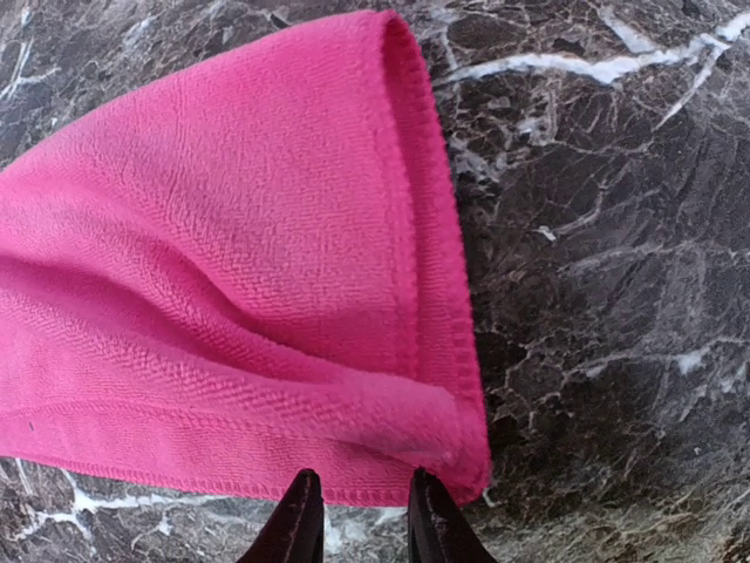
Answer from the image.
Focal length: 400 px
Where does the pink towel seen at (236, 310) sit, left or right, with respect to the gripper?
To bring the tool in line with the pink towel seen at (236, 310), nudge it left.
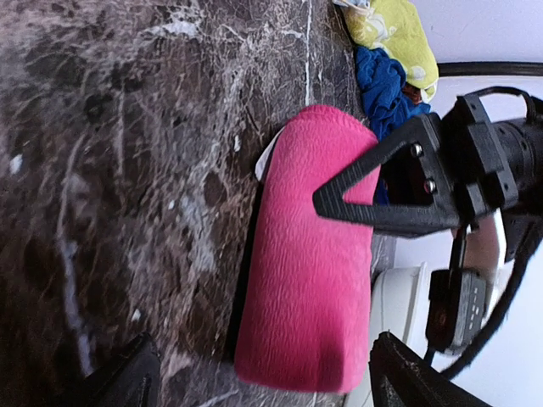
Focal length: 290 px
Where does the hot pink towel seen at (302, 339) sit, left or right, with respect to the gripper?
To bring the tool in line with the hot pink towel seen at (302, 339), nudge it right.
